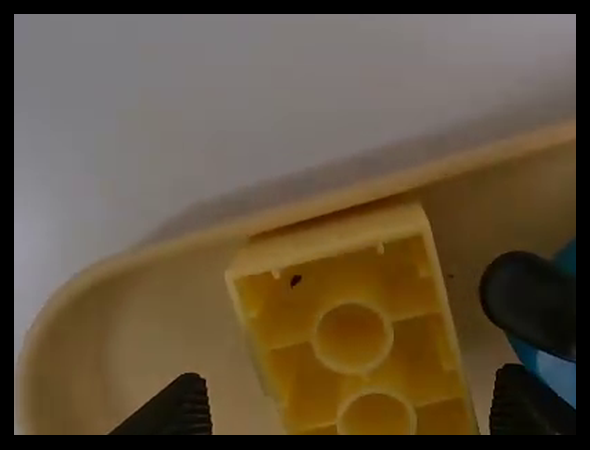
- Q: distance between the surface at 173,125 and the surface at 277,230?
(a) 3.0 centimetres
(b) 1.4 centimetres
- a
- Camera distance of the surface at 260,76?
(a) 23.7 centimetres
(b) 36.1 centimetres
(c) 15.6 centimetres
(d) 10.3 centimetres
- d
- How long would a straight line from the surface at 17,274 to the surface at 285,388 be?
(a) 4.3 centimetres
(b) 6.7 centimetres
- b
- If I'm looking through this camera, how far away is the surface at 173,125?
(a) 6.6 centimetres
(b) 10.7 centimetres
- b
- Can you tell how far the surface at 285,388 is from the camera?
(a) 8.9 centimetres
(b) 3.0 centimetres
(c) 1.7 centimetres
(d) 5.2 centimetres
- a
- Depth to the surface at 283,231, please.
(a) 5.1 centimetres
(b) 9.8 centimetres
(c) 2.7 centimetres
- b
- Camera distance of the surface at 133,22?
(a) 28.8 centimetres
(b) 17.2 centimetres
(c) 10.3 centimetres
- c
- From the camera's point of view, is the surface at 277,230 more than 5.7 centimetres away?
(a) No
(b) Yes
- b
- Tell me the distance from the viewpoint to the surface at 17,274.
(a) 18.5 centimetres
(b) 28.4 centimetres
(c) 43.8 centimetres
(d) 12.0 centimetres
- d
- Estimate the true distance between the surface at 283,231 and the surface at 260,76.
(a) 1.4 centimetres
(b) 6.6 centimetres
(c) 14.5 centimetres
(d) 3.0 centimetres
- d
